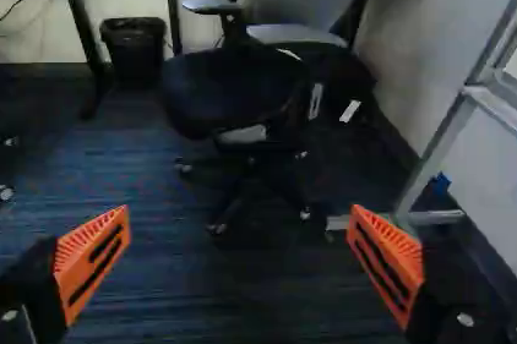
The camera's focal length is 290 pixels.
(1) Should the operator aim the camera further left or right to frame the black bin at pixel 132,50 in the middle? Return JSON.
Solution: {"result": "left"}
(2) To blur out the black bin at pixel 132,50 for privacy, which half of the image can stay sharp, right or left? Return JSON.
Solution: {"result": "right"}
